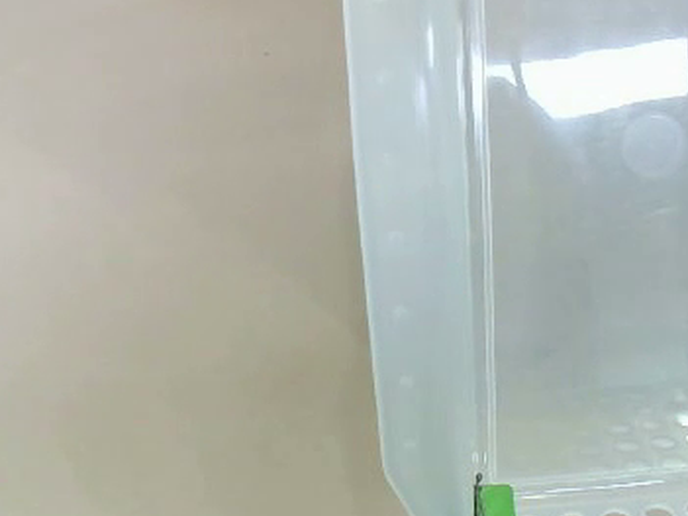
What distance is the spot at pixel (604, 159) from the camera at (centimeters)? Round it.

18 centimeters

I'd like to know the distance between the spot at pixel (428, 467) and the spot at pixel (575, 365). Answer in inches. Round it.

4 inches

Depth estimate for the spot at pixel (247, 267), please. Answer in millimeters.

201 millimeters

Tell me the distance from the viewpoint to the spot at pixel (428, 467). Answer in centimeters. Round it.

10 centimeters

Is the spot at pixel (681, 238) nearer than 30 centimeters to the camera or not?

yes

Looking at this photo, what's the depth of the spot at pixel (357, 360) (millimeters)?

204 millimeters

